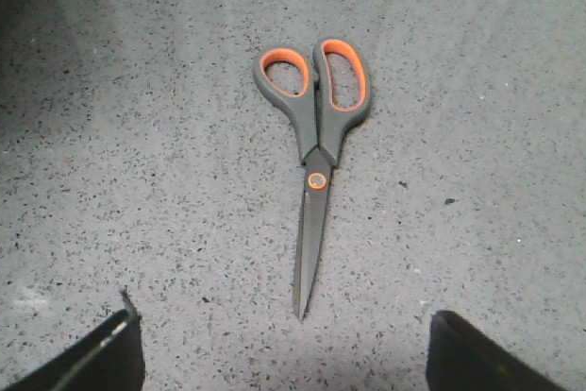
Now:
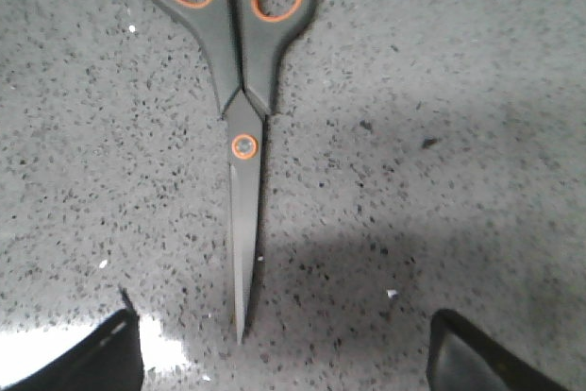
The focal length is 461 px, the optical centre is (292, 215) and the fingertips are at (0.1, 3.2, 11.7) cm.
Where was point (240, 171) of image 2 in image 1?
[312, 197]
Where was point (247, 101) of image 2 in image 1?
[321, 154]
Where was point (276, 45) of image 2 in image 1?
[344, 125]
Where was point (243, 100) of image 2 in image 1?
[318, 153]
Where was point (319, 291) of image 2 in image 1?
[365, 292]
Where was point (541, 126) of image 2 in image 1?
[530, 201]
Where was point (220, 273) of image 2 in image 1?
[288, 268]
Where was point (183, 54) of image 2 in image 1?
[277, 126]
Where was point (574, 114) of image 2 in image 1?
[553, 197]
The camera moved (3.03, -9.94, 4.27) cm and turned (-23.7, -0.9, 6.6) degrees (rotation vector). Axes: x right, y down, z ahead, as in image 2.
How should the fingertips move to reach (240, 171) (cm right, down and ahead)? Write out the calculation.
In image 1: (312, 197)
Lens distortion: small
Corrected for the turn = (312, 197) rotated by (23.7, 0.9, -6.6) degrees = (308, -12)
Shift in y = -12 − 171 = -183 px
Pixels from centre = -12 − 215 = -227 px
Depth = (focal length × move down − pixels from centre × move ahead) / shift = (461 × (-9.94) − (-227) × 4.27) / (-183) = (-4582.34 − (-969.29)) / (-183) = -3613.05 / (-183) = 19.7 cm
Right of the camera = (x − centre x) × depth / focal length = (240 − 292) × 19.7 / 461 = -2.2 cm
Down from the camera = (y − centre y) × depth / focal length = (171 − 215) × 19.7 / 461 = -1.9 cm
Offset = (right, down, depth) − fingertips = (-2.2, -1.9, 19.7) − (0.1, 3.2, 11.7) = (-2.3, -5.1, 8.0) cm
Between the fingers? no
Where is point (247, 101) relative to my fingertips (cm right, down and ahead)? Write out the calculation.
In image 1: (321, 154)
Lens distortion: small
Corrected for the turn = (321, 154) rotated by (23.7, 0.9, -6.6) degrees = (313, -69)
Shift in y = -69 − 101 = -170 px
Pixels from centre = -69 − 215 = -284 px
Depth = (focal length × move down − pixels from centre × move ahead) / shift = (461 × (-9.94) − (-284) × 4.27) / (-170) = (-4582.34 − (-1212.68)) / (-170) = -3369.66 / (-170) = 19.8 cm
Right of the camera = (x − centre x) × depth / focal length = (247 − 292) × 19.8 / 461 = -1.9 cm
Down from the camera = (y − centre y) × depth / focal length = (101 − 215) × 19.8 / 461 = -4.9 cm
Offset = (right, down, depth) − fingertips = (-1.9, -4.9, 19.8) − (0.1, 3.2, 11.7) = (-2.0, -8.1, 8.1) cm
Between the fingers? no
